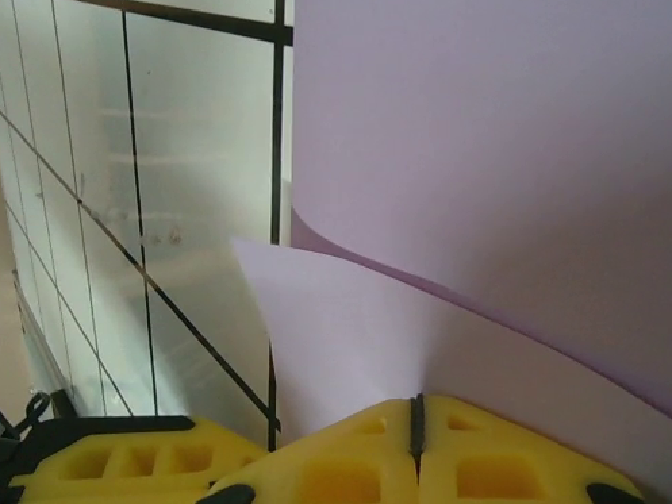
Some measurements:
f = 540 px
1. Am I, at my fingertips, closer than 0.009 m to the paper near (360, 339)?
Nope
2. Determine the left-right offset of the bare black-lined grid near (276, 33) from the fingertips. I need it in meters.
It comes to 0.029 m left.
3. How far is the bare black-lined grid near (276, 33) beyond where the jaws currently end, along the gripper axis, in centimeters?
About 4.9 cm.
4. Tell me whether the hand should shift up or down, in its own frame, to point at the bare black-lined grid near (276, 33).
It's up in the gripper's frame.
